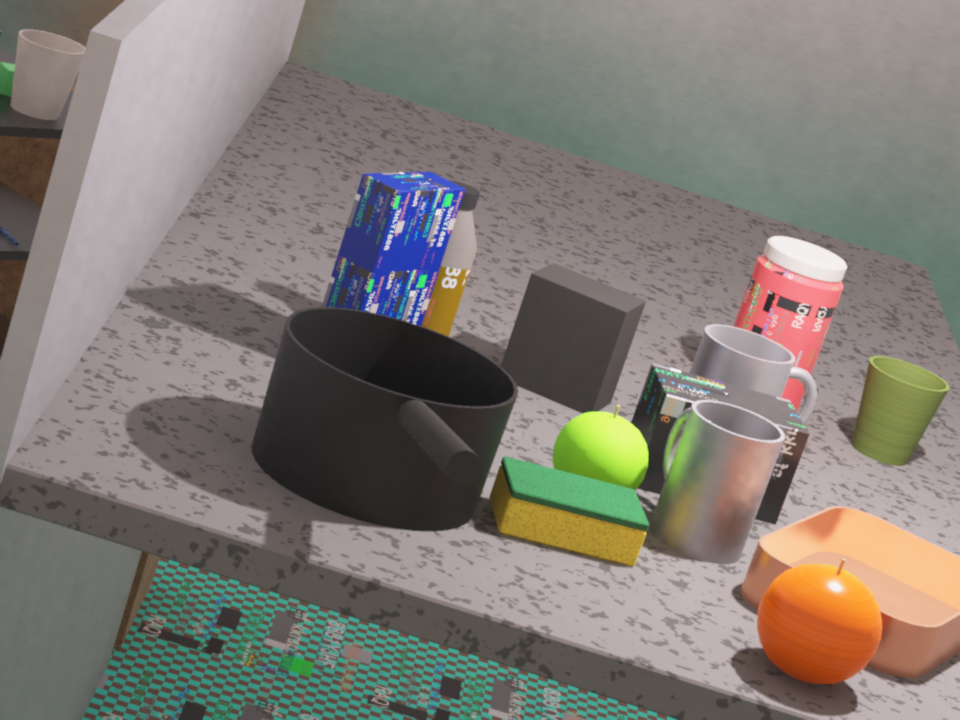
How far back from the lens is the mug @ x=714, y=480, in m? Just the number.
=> 1.93
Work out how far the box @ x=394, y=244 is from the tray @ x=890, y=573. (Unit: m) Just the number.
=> 0.46
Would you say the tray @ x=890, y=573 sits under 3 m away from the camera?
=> yep
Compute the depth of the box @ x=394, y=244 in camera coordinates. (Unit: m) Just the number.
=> 2.05
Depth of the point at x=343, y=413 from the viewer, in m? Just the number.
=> 1.80
